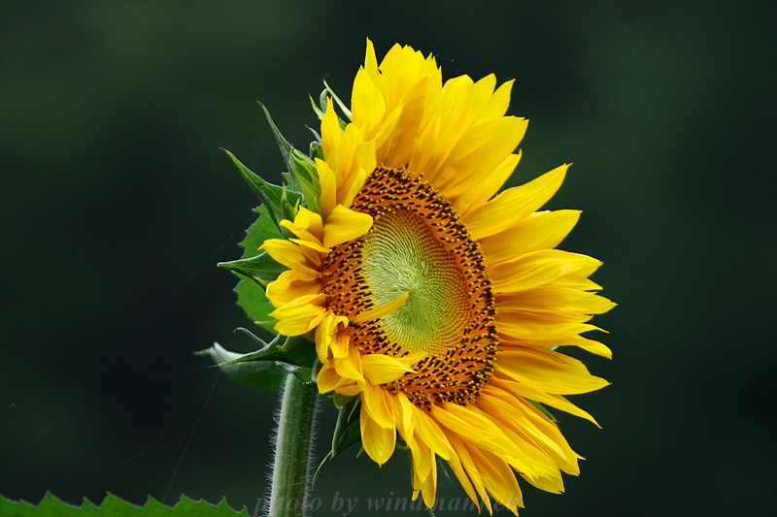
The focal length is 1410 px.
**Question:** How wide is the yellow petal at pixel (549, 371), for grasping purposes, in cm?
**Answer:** 1.7 centimetres.

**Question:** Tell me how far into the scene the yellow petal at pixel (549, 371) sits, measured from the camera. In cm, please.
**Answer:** 57.1 centimetres.

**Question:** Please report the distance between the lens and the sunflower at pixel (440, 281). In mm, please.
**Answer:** 593 millimetres.

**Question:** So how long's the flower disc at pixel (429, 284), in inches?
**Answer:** 4.0 inches.

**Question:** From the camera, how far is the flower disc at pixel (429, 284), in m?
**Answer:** 0.591 metres.

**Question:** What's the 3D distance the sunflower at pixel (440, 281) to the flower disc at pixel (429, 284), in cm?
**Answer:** 0.5 centimetres.

